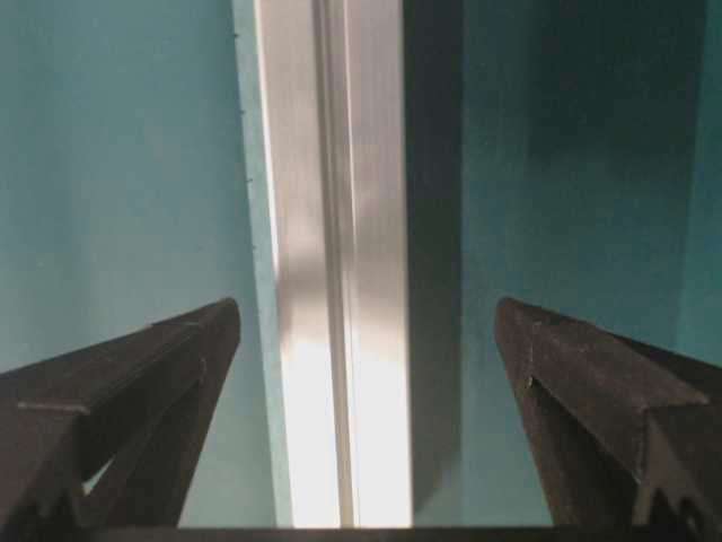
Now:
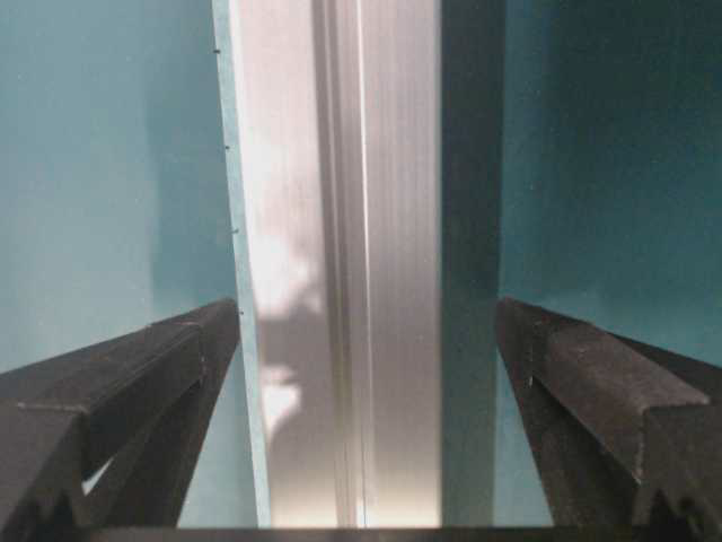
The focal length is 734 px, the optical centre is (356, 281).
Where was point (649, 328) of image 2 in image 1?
[585, 257]
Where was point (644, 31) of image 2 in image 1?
[573, 15]
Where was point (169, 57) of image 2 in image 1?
[197, 38]
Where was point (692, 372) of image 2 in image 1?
on the gripper
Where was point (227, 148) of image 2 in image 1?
[243, 111]
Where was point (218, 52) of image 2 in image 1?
[236, 37]
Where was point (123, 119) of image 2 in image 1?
[160, 88]
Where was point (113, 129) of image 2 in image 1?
[152, 96]
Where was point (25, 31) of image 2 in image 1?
[84, 18]
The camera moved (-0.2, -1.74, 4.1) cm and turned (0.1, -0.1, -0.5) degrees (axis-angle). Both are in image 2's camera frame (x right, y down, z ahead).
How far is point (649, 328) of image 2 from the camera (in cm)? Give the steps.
In image 1: (585, 257)
Lens distortion: small
Corrected for the turn = (585, 257) rotated by (-0.1, 0.1, 0.5) degrees = (587, 260)
Shift in y = 260 − 328 = -68 px
Pixels from centre = 260 − 281 = -21 px
Depth = (focal length × move down − pixels from centre × move ahead) ÷ shift = (734 × (-1.74) − (-21) × 4.1) ÷ (-68) = (-1277.16 − (-86.1)) ÷ (-68) = -1191.06 ÷ (-68) = 17.5 cm
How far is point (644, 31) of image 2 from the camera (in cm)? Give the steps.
In image 1: (573, 15)
Lens distortion: small
Corrected for the turn = (573, 15) rotated by (-0.1, 0.1, 0.5) degrees = (577, 18)
Shift in x = 577 − 644 = -67 px
Pixels from centre = 577 − 356 = 221 px
Depth = (focal length × move right − pixels from centre × move ahead) ÷ shift = (734 × (-0.2) − 221 × 4.1) ÷ (-67) = (-146.8 − 906.1) ÷ (-67) = -1052.9 ÷ (-67) = 15.7 cm
